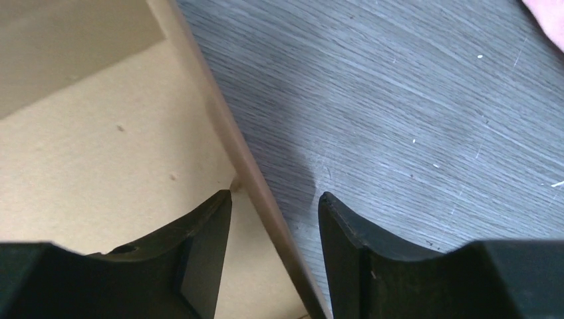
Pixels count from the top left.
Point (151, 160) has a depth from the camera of 147mm.
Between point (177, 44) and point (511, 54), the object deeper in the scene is point (511, 54).
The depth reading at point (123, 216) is 152mm.
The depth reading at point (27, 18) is 128mm.
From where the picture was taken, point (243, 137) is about 151mm away.
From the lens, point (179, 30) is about 136mm away.
